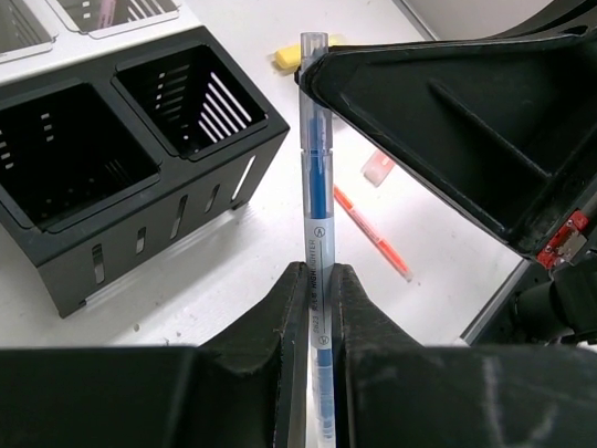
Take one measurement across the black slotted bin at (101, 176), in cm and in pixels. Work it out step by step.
True size: about 14.4 cm
Edges: (72, 66), (181, 237)
Apparent size = sqrt((181 - 72)^2 + (237 - 66)^2) = 203 px
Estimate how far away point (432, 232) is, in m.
0.52
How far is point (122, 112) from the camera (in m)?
0.27
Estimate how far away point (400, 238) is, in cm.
49.8
